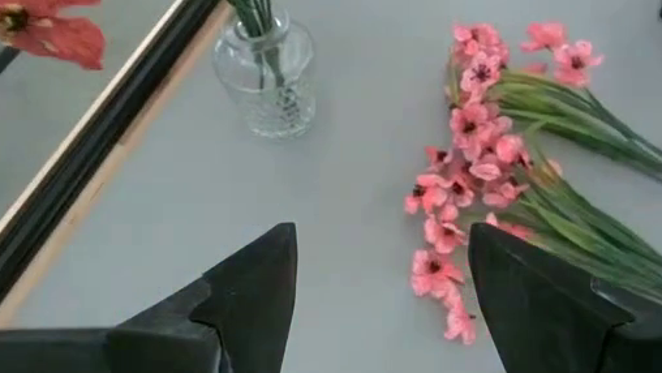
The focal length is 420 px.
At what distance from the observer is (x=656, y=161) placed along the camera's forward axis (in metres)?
0.310

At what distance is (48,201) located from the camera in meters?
0.328

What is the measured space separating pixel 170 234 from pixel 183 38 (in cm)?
19.9

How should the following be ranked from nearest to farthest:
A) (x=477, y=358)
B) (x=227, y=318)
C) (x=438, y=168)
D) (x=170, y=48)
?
(x=227, y=318), (x=477, y=358), (x=438, y=168), (x=170, y=48)

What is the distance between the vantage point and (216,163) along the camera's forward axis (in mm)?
346

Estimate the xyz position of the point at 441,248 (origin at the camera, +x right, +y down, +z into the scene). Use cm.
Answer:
(7.4, 4.1, 28.3)

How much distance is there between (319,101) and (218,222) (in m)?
0.134

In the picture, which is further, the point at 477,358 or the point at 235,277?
the point at 477,358

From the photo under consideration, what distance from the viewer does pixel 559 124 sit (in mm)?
319

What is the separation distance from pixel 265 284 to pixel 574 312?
52 mm

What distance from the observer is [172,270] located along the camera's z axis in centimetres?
30.9

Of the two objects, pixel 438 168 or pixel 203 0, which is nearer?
pixel 438 168

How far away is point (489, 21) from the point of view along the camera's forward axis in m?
0.392

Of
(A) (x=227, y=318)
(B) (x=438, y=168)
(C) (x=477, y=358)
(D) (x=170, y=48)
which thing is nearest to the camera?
(A) (x=227, y=318)

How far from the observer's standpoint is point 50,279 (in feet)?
1.026

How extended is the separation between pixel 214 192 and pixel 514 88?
24.9 cm

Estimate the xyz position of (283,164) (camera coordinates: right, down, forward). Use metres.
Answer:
(-0.038, -0.018, 0.341)

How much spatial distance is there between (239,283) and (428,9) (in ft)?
1.305

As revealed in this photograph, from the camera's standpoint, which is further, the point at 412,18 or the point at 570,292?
the point at 412,18

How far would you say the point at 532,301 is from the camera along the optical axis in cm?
7.6

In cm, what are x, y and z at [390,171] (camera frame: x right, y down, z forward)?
(4.7, -1.2, 33.0)

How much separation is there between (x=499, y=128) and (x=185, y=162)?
246mm

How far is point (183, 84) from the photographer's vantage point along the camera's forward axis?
387 millimetres
